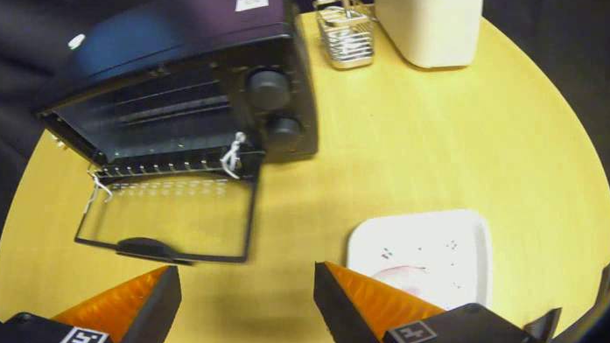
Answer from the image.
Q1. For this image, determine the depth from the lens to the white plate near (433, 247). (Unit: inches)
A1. It's about 10.5 in away.

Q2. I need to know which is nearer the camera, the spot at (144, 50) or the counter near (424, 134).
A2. That would be the spot at (144, 50).

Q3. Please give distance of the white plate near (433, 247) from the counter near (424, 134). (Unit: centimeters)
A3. The distance is about 16.2 cm.

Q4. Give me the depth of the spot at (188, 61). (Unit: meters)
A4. Close to 0.200 m.

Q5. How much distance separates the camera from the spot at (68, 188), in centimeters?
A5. Around 40.8 cm.

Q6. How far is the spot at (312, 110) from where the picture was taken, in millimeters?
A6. Approximately 262 mm.

